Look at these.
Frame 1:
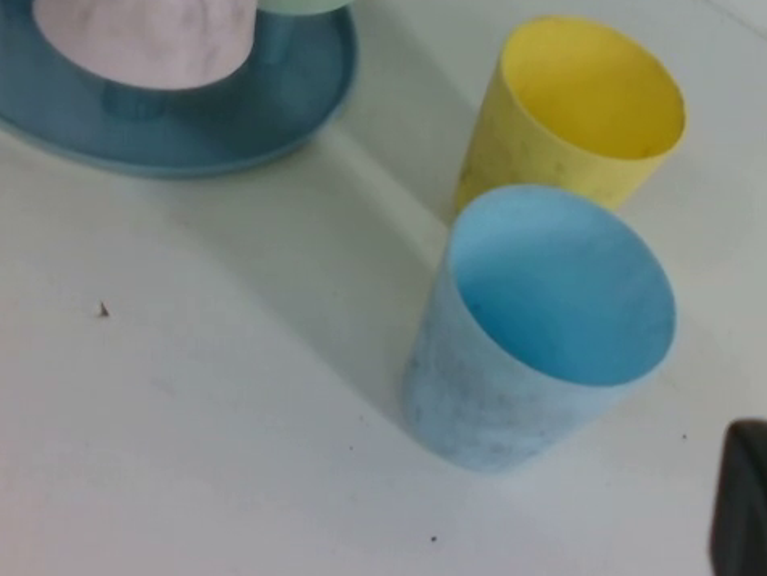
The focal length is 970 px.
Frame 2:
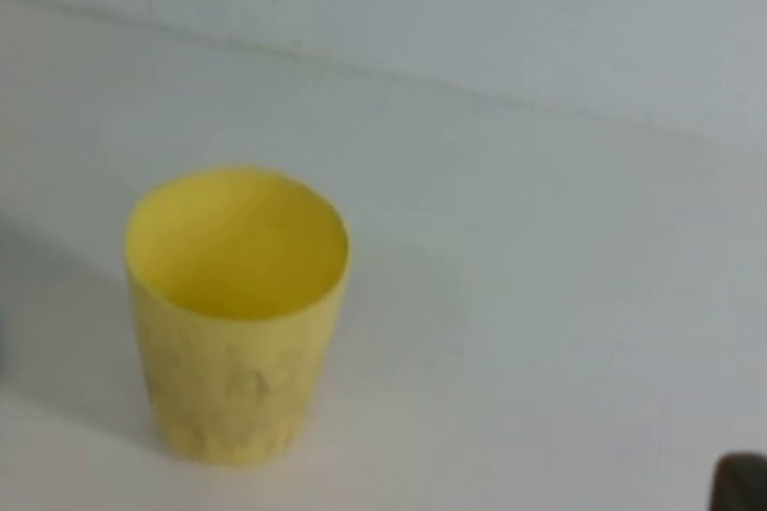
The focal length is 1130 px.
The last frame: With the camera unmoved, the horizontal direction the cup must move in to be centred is right.
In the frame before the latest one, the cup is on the right.
